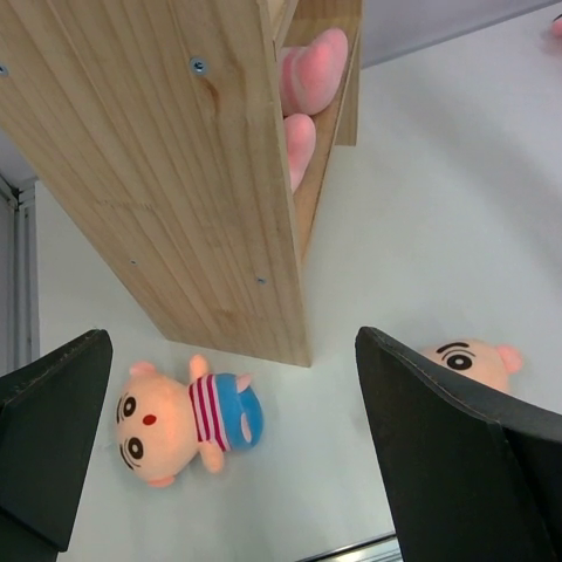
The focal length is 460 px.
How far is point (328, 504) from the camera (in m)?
0.492
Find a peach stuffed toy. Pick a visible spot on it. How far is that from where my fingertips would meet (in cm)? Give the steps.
Where the fingertips would meet: at (231, 340), depth: about 14.9 cm
Peach stuffed toy: at (169, 420), depth: about 48.4 cm
Forward = object depth - fingertip depth = 48.4 - 14.9 = 33.5 cm
Right of the fingertips: about -6.4 cm
Down from the fingertips: about 12.8 cm
Distance = sqrt(forward^2 + right^2 + down^2) = sqrt(33.5^2 + (-6.4)^2 + 12.8^2) = 36.4 cm
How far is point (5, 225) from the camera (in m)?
0.829
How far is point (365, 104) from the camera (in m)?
0.785
